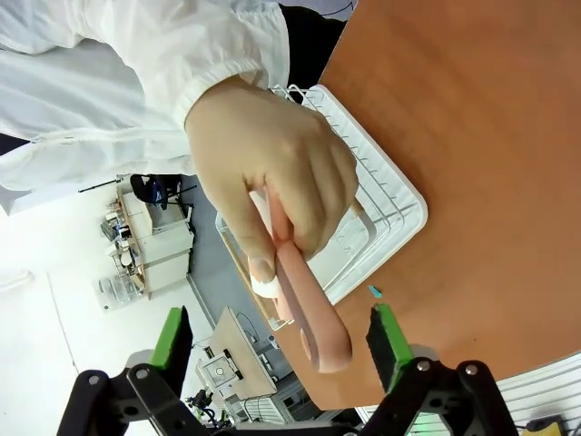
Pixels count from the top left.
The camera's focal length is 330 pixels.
- Which is nearer in depth, pixel x=142, y=180 or pixel x=420, y=284?
(1) pixel x=142, y=180 (2) pixel x=420, y=284
- (2)
- Depth check: which is nearer the camera, pixel x=221, y=292 or pixel x=201, y=59?
(1) pixel x=201, y=59 (2) pixel x=221, y=292
- (1)
- Estimate the camera's range to pixel x=38, y=272.
(1) 6.08 m (2) 4.02 m
- (2)
- Compute the norm of the vector from pixel x=142, y=180 to pixel x=221, y=292.
(1) 0.63 m (2) 0.89 m (3) 1.79 m (4) 1.26 m
- (3)
- Which is at less depth: pixel x=417, y=136 or pixel x=239, y=293?
(1) pixel x=417, y=136 (2) pixel x=239, y=293
- (1)
- Using depth, how far is pixel x=38, y=272 from pixel x=201, y=59?
(1) 5.49 m (2) 11.13 m
- (1)
